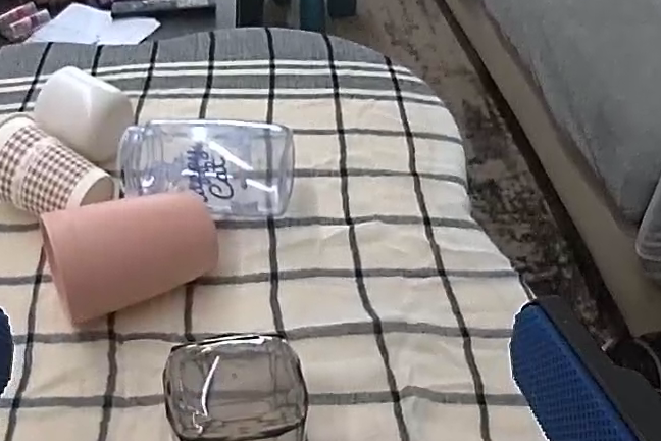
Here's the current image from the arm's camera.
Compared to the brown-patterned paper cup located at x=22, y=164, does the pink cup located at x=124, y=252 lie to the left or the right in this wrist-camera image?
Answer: Right.
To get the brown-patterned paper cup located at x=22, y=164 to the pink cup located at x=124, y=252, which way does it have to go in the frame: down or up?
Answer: Down.
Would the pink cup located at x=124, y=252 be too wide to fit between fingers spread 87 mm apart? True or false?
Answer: False.
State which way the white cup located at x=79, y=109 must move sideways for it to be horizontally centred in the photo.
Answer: Right.
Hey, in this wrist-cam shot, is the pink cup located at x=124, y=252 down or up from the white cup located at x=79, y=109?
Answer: Down.
